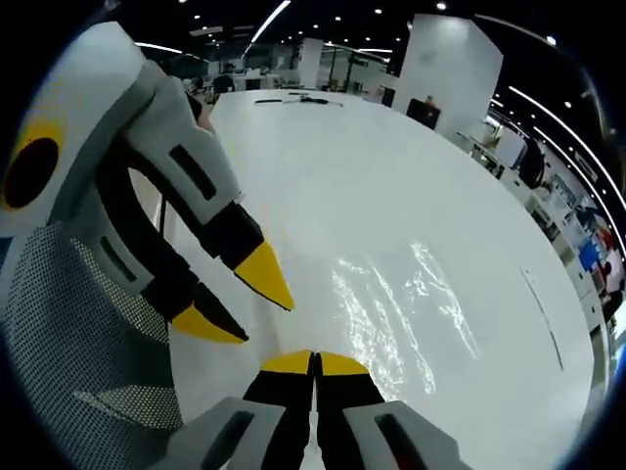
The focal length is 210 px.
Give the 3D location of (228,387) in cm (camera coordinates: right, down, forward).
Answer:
(-6.7, 10.9, 12.5)

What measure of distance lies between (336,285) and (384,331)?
66 mm

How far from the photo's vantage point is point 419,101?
1644 millimetres

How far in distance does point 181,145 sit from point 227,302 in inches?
5.68

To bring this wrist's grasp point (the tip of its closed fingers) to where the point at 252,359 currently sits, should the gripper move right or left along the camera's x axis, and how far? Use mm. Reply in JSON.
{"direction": "left", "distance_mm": 61}

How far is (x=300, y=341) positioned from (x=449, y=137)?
8.397ft

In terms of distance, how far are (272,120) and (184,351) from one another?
0.610 meters

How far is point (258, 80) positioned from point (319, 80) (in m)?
1.542

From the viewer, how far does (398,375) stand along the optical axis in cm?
14.7

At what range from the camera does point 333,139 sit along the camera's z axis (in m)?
0.461

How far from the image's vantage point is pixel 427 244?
261mm

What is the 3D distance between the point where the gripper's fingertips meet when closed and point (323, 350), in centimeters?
4.3

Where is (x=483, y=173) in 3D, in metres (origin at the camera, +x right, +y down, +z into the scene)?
(0.757, -0.335, 0.639)

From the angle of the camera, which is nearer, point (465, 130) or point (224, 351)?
point (224, 351)

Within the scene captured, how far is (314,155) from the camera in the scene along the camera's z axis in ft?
1.258

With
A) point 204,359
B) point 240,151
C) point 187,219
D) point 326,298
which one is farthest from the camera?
point 240,151

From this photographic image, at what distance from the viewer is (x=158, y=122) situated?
0.053 m

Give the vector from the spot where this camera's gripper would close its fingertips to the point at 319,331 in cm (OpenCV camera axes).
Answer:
(-0.7, 1.6, 4.1)

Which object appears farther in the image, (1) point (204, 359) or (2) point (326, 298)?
(2) point (326, 298)

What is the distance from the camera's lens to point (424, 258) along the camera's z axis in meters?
0.243

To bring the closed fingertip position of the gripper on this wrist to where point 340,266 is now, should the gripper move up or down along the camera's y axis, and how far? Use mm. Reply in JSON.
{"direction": "up", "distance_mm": 36}

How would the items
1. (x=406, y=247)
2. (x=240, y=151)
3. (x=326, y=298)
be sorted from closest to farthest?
(x=326, y=298), (x=406, y=247), (x=240, y=151)

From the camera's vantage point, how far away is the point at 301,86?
392.1 cm

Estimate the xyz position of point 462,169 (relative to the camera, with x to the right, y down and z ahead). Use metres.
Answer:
(0.527, -0.281, 0.553)

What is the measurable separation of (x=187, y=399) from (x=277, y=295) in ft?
0.409

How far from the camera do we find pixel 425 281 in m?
0.218

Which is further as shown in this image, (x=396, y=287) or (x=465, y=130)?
(x=465, y=130)
